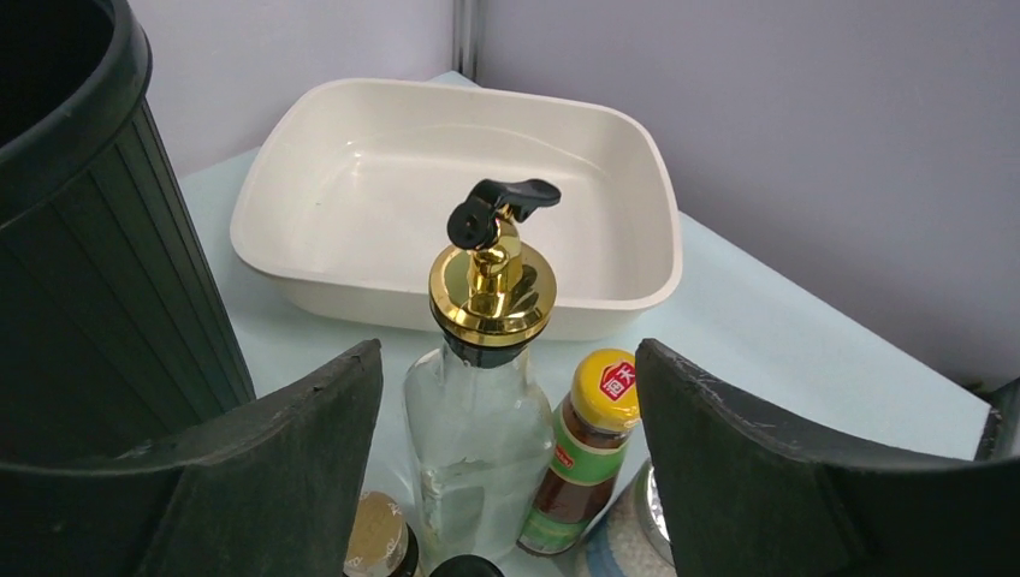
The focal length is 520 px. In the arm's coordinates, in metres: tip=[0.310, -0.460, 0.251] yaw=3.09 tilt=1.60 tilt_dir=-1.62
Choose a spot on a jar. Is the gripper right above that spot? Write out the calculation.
Jar: at (624, 549)
Where the gripper would land: (508, 355)
Offset right in the image ≈ 0.069 m
Offset up in the image ≈ -0.015 m
Image right, in the arm's axes = (cos(yaw), sin(yaw)) = (cos(3.09), sin(3.09)) = (-0.999, 0.052)
Image up, in the arm's axes = (-sin(yaw), cos(yaw)) = (-0.052, -0.999)
Move = offset right · image right + offset up · image up = 0.069 · (-0.999, 0.052) + (-0.015) · (-0.052, -0.999) = (-0.068, 0.019) m
New position = tip + move = (0.310, -0.460) + (-0.068, 0.019) = (0.242, -0.441) m
Length of the move = √((-0.068)² + 0.019²) = 0.071 m
Lined up (within 0.02 m)? 0.071 ≥ 0.02, so no
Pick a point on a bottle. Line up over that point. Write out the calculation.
Bottle: at (476, 403)
Where the gripper would land: (508, 355)
Offset right in the image ≈ -0.007 m
Offset up in the image ≈ -0.001 m
Image right, in the arm's axes = (cos(yaw), sin(yaw)) = (cos(3.09), sin(3.09)) = (-0.999, 0.052)
Image up, in the arm's axes = (-sin(yaw), cos(yaw)) = (-0.052, -0.999)
Move = offset right · image right + offset up · image up = -0.007 · (-0.999, 0.052) + (-0.001) · (-0.052, -0.999) = (0.007, 0.001) m
New position = tip + move = (0.310, -0.460) + (0.007, 0.001) = (0.317, -0.459) m
Length of the move = √(0.007² + 0.001²) = 0.007 m
Lined up to begin with (within 0.02 m)? 0.007 < 0.02, so yes
